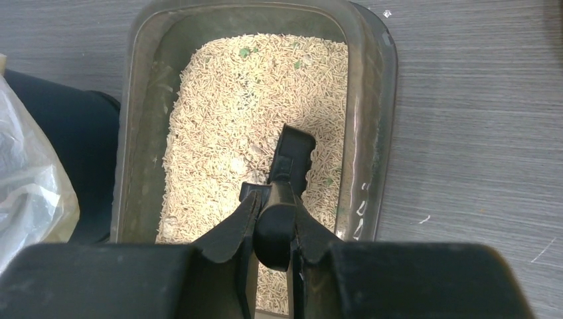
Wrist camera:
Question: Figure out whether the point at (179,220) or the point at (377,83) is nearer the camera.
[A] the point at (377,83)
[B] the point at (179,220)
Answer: [A]

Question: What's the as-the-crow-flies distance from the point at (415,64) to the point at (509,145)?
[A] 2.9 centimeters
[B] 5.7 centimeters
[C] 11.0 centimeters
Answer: [C]

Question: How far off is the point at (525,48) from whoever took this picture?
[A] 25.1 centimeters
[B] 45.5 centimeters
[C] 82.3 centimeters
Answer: [A]

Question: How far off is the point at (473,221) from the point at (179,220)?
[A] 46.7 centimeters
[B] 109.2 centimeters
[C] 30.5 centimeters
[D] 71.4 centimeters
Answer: [C]

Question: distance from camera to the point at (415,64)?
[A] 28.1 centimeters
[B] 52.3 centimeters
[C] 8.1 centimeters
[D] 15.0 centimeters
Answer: [A]

